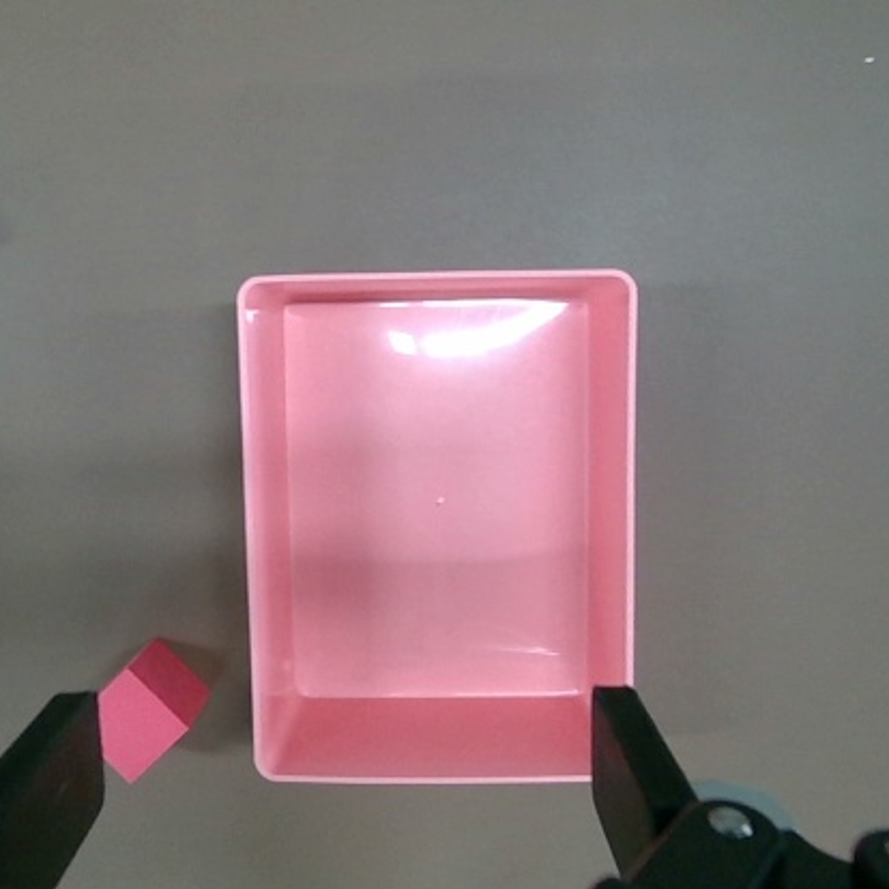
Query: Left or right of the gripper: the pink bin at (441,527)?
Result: To line up with the pink bin at (441,527), the gripper must shift right.
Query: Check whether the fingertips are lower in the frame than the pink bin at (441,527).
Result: Yes.
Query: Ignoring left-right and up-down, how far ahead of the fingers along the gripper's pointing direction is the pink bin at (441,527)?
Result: The approach-axis offset between the TCP and the pink bin at (441,527) is 17.2 inches.
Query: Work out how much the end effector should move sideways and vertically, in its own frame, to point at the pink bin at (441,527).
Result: In gripper coordinates, pointing the fingers straight at the pink bin at (441,527) calls for a shift of 1.7 inches to the right and 3.3 inches down.
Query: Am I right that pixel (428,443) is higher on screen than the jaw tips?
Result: Yes.
